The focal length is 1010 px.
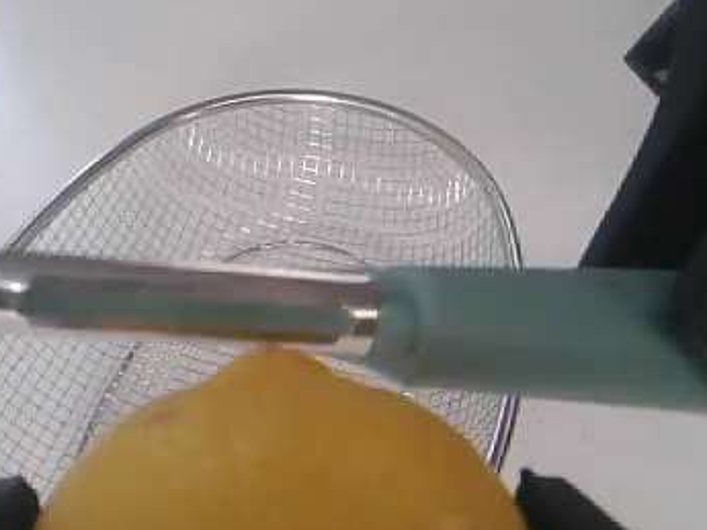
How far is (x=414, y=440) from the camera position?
104mm

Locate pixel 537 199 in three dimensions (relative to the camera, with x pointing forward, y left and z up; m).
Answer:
(0.509, -0.090, 0.032)

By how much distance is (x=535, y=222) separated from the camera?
0.499 meters

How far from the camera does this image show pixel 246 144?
463 mm

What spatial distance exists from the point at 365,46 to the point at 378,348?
1.598 ft

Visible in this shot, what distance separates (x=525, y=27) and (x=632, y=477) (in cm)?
29.6

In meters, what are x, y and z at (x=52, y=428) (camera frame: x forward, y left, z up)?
(0.407, 0.124, -0.068)

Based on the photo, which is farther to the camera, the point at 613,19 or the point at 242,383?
the point at 613,19

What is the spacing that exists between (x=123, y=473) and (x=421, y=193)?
358 mm

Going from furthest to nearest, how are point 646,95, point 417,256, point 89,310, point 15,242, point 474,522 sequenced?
point 646,95, point 417,256, point 15,242, point 89,310, point 474,522

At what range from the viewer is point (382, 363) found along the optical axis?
0.134 m

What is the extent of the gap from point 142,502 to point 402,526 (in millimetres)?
25

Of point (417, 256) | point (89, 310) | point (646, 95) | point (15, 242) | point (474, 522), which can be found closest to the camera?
point (474, 522)

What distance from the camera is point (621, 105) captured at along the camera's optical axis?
553mm

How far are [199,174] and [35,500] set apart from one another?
358 mm

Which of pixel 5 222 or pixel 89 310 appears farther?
pixel 5 222

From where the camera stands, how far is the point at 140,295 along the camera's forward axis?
0.421 feet

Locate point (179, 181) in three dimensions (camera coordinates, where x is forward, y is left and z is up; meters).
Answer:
(0.453, 0.079, 0.038)

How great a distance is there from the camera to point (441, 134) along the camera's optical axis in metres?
0.445

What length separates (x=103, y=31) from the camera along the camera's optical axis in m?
0.620

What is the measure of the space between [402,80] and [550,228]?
135 mm

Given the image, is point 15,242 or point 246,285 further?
point 15,242

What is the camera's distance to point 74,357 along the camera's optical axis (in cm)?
42.1
